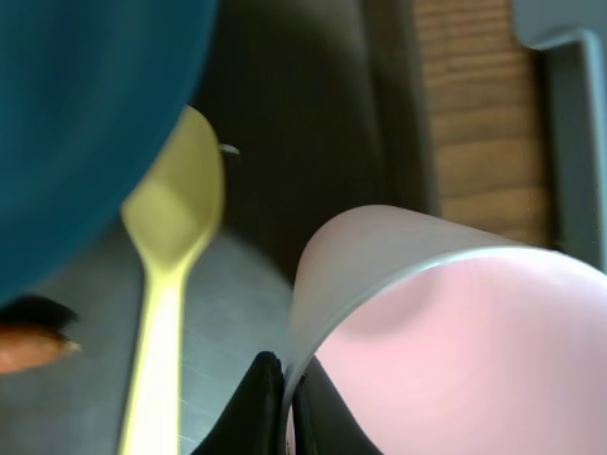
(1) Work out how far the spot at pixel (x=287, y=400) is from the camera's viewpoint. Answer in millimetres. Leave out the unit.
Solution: 77
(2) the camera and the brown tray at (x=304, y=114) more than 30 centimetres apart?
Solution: No
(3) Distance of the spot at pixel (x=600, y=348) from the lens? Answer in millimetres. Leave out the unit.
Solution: 94
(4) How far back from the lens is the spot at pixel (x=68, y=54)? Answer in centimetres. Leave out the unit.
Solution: 12.8
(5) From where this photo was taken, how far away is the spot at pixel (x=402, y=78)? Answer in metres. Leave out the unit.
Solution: 0.177
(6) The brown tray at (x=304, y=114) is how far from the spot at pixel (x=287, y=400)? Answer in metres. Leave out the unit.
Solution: 0.115
